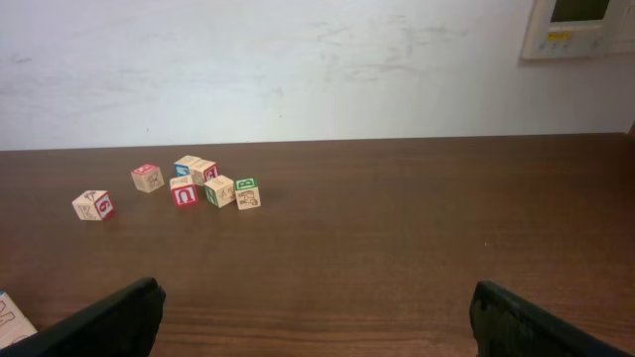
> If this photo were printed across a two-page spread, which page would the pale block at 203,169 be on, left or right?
left
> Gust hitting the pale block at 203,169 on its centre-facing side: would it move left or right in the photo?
left
